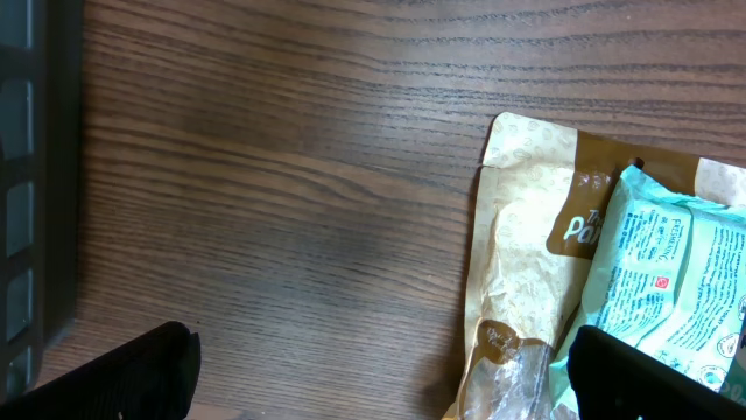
Q: Is the tan snack bag at (553, 168)'s pixel x-coordinate greater than half the image width?
A: yes
Q: To set a sponge in the opposite half of the image from the teal pack at (664, 292), should the robot put it in the right or left half?
A: left
